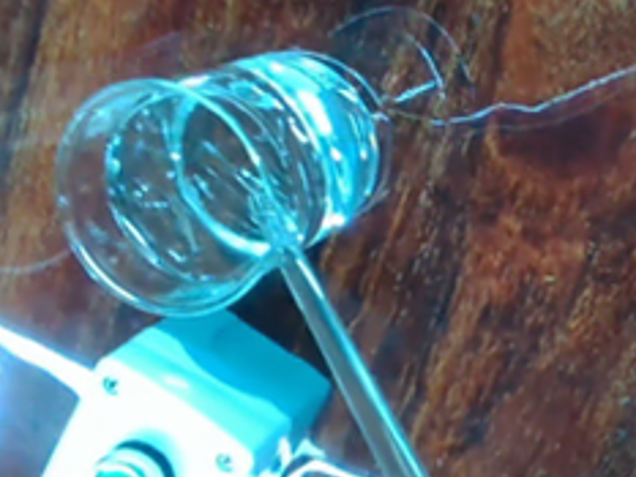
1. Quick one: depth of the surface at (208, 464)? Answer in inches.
18.9in.
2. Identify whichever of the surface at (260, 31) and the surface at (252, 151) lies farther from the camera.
The surface at (260, 31).
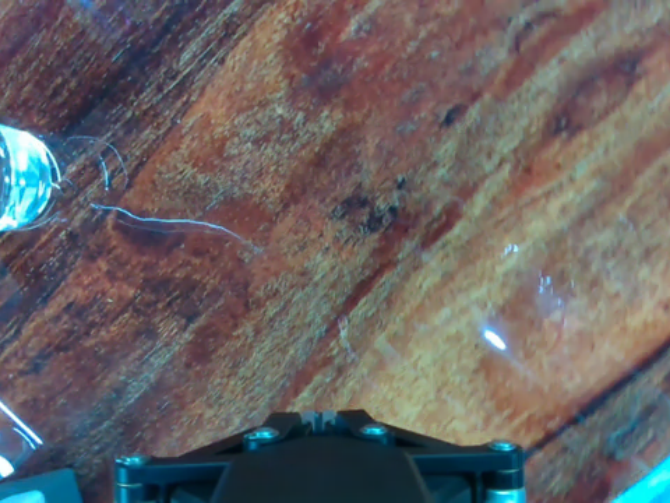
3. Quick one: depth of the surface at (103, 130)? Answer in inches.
17.9in.
